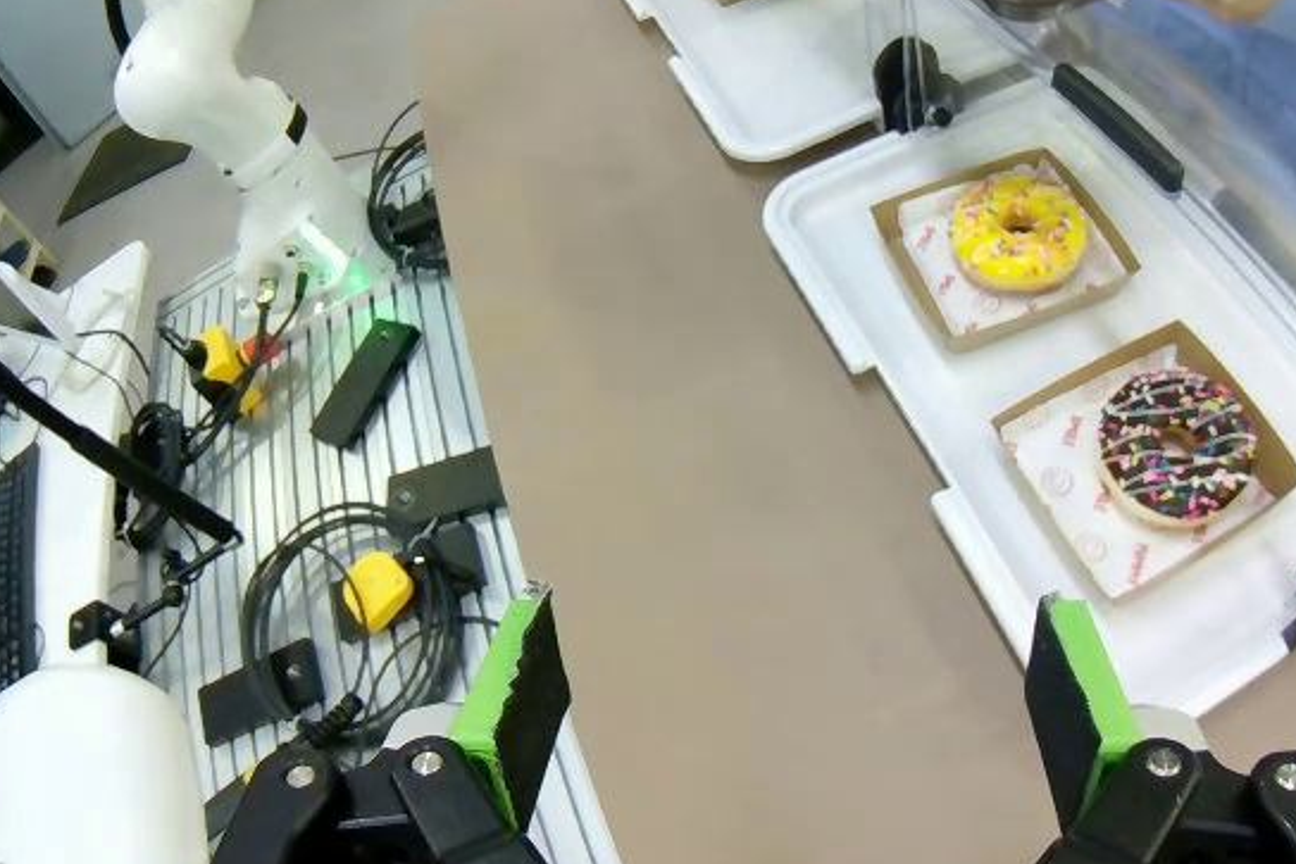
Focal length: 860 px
[request] Edge to edge, how wide is the yellow donut seen at (1018,227)?
A) 9.2 centimeters
B) 3.2 centimeters
C) 4.6 centimeters
D) 6.5 centimeters
[reply] A
[request] Is the sprinkled donut seen at (1175,441) nearer the camera than the yellow donut seen at (1018,227), or is it the reverse?
A) the sprinkled donut
B) the yellow donut
[reply] A
[request] Can you estimate how far the sprinkled donut seen at (1175,441) is from the yellow donut seen at (1018,227)?
A) 5.8 centimeters
B) 19.1 centimeters
C) 3.2 centimeters
D) 10.6 centimeters
[reply] B
